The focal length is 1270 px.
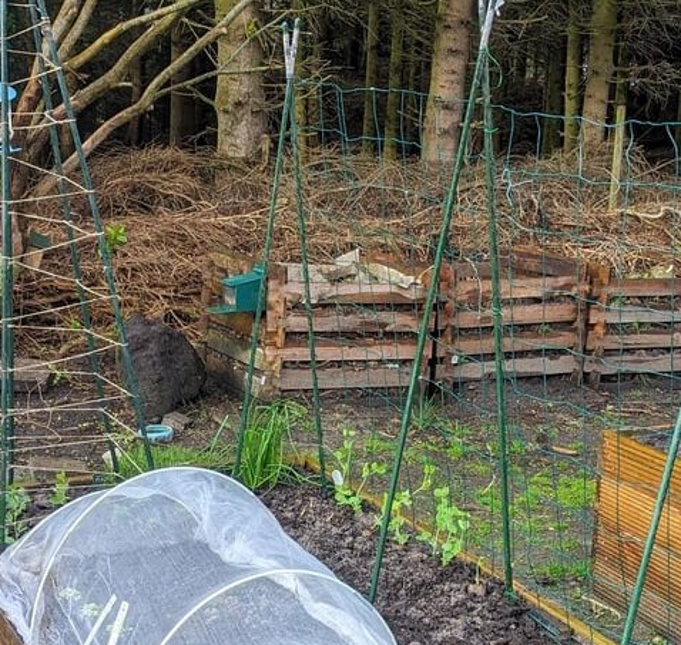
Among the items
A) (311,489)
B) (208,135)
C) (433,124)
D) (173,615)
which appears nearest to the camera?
(173,615)

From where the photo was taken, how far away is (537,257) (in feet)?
28.7

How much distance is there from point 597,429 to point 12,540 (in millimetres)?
3675

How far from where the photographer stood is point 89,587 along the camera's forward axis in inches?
133

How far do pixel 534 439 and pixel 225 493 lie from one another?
361 centimetres

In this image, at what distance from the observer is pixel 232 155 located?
36.7 feet

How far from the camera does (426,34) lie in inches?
557

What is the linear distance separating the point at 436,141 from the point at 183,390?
13.8 ft

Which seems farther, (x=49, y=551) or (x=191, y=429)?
(x=191, y=429)

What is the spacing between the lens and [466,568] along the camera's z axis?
4.10 m

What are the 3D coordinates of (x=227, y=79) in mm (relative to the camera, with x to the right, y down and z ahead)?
(-989, -2145, 11543)

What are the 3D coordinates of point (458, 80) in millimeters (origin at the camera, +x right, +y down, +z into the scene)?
(1034, -2095, 11169)

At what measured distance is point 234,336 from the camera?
8101 mm

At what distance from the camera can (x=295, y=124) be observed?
455cm

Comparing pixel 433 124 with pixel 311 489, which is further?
pixel 433 124

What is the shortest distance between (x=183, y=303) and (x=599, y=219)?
3117 mm

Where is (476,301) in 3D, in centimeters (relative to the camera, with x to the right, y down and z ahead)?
(85, -13, 790)

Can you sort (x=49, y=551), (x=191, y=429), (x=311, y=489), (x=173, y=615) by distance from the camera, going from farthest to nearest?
(x=191, y=429)
(x=311, y=489)
(x=49, y=551)
(x=173, y=615)

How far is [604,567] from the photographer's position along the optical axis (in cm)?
486

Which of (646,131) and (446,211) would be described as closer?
(446,211)

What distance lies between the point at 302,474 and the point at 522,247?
4.38 metres

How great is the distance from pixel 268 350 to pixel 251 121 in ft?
13.7

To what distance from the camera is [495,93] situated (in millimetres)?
16788
